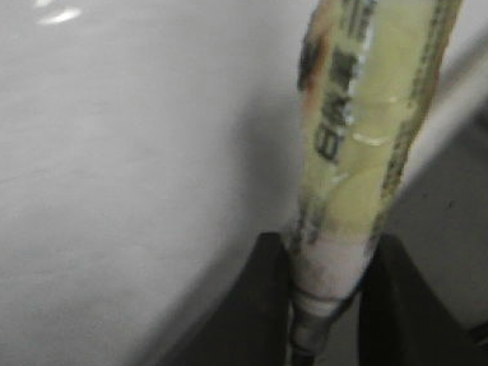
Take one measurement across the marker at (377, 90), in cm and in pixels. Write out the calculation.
Actual size ≈ 2.0 cm
Edges: (300, 66), (429, 106)
Size in pixels = sqrt((429 - 300)^2 + (106 - 66)^2) = 135 px
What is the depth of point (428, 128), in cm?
18.0
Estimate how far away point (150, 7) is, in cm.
12.4
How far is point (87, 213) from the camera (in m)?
0.125
